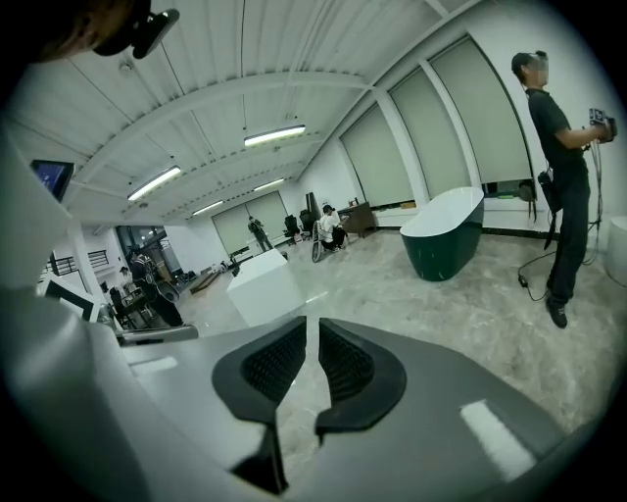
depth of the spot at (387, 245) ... 2.40 meters
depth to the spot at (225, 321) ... 1.86 meters
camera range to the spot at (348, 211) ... 3.33 meters
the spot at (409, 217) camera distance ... 2.51 meters
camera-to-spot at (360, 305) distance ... 1.33 meters
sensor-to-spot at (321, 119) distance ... 2.68 meters
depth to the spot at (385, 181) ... 2.84 meters
